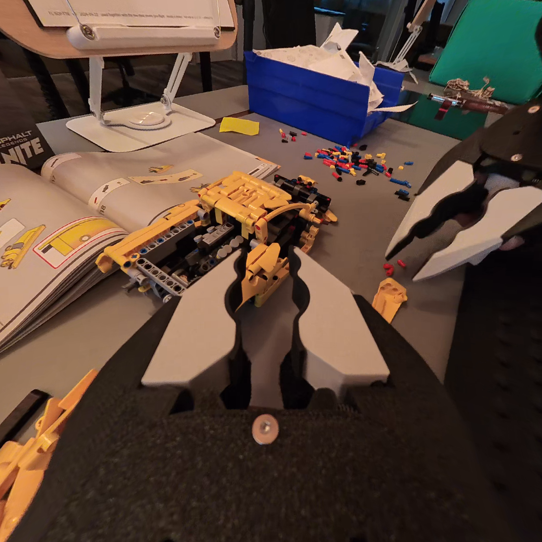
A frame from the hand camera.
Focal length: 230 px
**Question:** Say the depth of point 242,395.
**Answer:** 0.162 m.

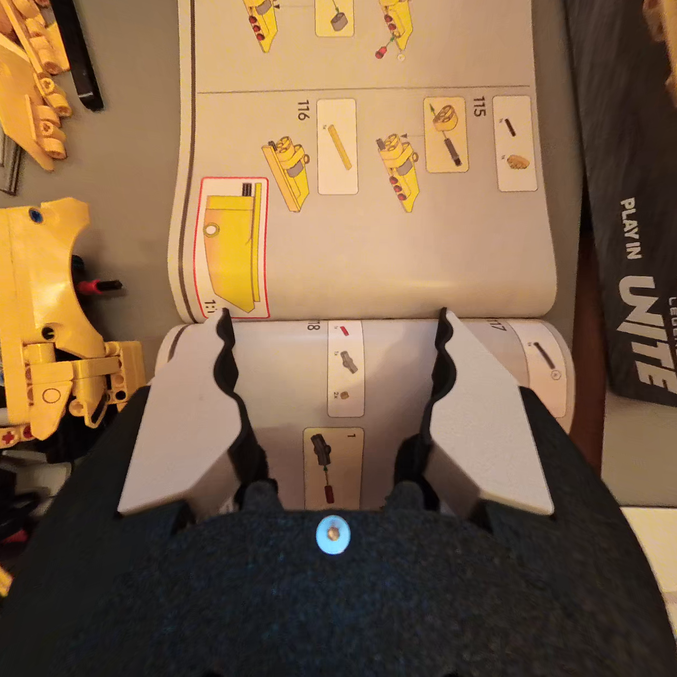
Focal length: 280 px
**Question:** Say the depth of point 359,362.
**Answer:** 0.136 m.

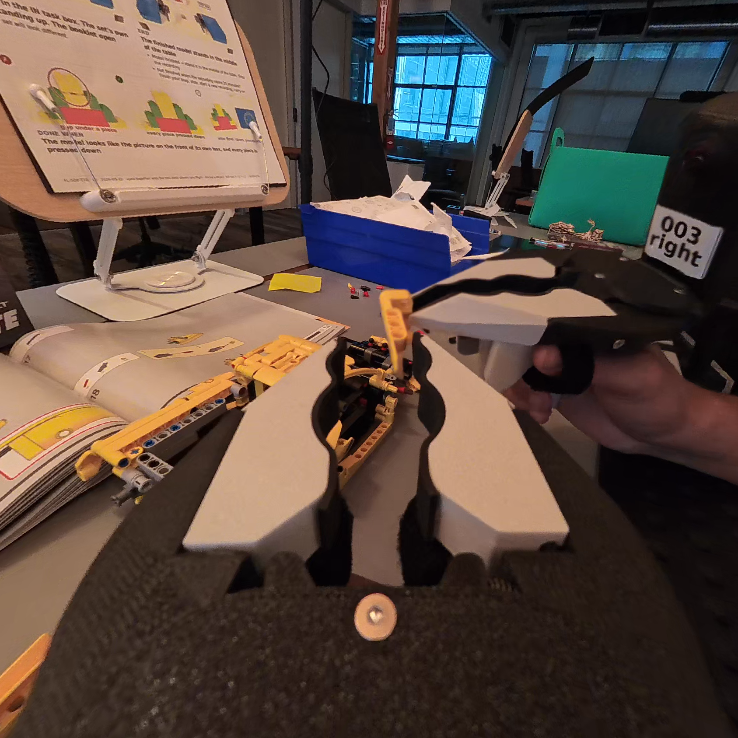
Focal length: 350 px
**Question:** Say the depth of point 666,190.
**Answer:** 0.183 m.

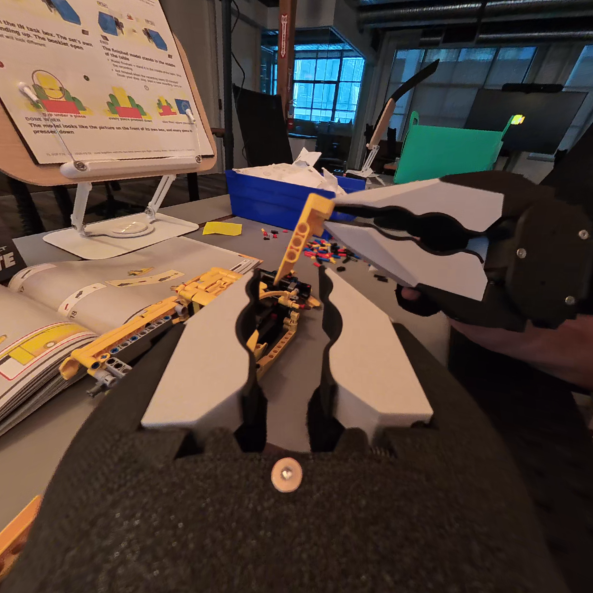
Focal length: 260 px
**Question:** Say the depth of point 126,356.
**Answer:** 0.204 m.

